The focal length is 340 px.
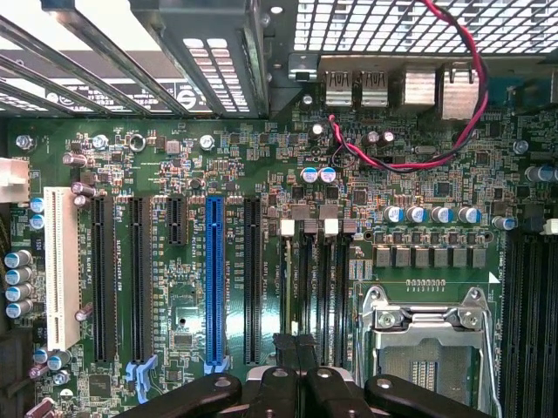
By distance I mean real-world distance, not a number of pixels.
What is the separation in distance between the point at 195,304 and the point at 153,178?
0.074 metres

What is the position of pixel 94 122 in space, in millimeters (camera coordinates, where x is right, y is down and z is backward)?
(-101, -50, -188)

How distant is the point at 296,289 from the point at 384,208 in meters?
0.066

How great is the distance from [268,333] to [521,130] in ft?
0.594

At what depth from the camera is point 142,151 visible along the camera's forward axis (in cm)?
18.9

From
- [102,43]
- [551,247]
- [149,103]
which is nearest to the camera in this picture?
[102,43]

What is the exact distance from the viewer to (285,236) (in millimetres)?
174

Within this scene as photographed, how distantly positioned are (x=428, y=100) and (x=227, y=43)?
0.106 metres

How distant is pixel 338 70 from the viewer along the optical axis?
0.168 meters

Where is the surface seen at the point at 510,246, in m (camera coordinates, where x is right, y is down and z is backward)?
(0.129, 0.019, -0.188)

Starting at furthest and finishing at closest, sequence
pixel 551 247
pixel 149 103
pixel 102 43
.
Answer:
1. pixel 551 247
2. pixel 149 103
3. pixel 102 43

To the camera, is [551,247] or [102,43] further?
[551,247]

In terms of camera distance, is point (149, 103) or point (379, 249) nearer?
point (149, 103)

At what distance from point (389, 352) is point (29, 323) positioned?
0.667 ft

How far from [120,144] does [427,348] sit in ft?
0.673

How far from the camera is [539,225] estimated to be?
0.173 metres

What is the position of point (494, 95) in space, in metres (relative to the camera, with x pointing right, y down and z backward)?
(0.115, -0.062, -0.180)

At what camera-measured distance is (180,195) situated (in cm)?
18.9

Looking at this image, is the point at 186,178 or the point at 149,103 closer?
the point at 149,103

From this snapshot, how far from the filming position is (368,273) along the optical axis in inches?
7.53

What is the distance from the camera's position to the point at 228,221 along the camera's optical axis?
0.190m

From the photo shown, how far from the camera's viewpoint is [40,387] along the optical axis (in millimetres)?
195

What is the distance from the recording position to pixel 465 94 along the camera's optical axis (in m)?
0.158
